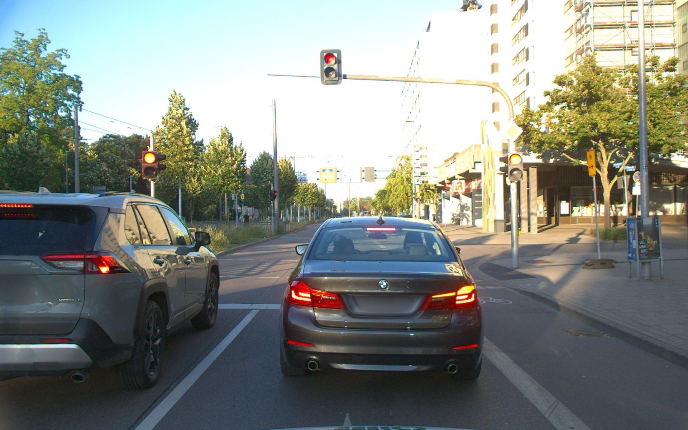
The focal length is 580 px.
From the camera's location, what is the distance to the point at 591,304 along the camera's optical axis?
9.25 metres

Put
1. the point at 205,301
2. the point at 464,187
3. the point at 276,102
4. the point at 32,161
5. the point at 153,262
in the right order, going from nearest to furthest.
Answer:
1. the point at 153,262
2. the point at 205,301
3. the point at 32,161
4. the point at 276,102
5. the point at 464,187

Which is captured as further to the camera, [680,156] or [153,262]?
[680,156]

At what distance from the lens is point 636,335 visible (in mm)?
7099

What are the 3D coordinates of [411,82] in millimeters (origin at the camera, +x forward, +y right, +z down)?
(16647, 1782, -3548)

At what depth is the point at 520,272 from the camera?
48.2 feet

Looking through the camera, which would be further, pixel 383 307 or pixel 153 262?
pixel 153 262

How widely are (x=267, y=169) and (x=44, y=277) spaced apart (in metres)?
47.5

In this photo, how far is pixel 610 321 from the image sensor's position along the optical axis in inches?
311

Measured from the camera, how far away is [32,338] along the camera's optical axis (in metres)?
4.17

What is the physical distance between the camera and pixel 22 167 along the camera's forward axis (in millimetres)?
35245

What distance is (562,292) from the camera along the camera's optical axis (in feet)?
34.6

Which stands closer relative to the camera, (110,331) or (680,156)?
(110,331)

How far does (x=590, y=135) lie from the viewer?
3097 centimetres

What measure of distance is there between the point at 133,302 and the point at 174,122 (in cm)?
2210

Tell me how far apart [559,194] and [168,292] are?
46559 mm

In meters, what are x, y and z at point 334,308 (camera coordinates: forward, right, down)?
(4.56, -0.12, 0.73)

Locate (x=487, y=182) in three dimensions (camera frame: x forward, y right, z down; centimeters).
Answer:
(4387, 1044, -207)

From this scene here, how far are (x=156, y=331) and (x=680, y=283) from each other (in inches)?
390

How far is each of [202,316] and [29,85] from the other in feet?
234

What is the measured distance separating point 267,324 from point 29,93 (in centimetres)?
6684

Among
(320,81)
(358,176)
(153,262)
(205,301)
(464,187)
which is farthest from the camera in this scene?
(358,176)

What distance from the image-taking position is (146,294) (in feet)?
15.8
